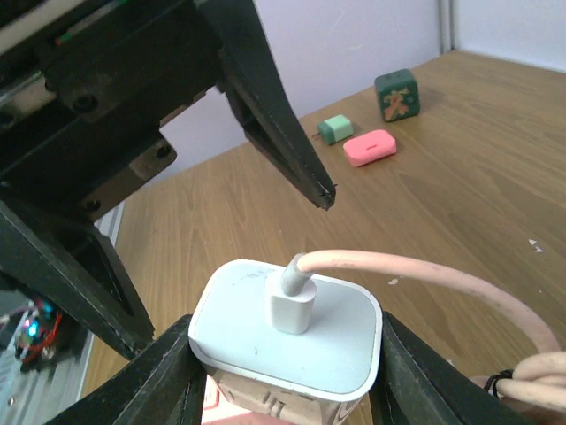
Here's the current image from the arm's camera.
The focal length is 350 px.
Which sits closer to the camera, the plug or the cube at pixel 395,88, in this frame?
The plug
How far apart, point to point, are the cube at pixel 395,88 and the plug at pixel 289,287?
Approximately 50.2 cm
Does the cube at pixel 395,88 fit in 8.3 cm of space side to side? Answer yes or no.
Yes
